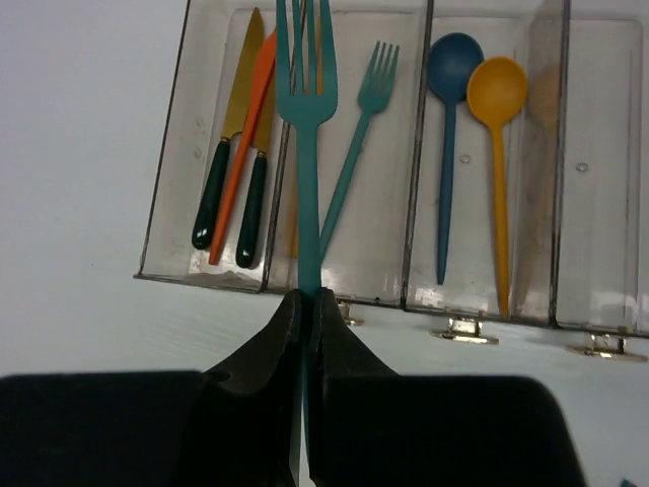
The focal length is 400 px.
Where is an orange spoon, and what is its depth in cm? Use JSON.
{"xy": [265, 63], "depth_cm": 30.6}
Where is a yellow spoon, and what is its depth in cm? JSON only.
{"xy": [497, 90], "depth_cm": 27.9}
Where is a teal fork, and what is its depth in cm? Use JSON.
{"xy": [375, 91], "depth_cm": 29.9}
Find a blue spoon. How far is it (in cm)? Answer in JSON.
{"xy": [456, 55], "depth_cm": 28.2}
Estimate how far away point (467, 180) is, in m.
0.287
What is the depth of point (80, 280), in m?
0.309
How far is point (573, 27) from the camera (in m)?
0.293
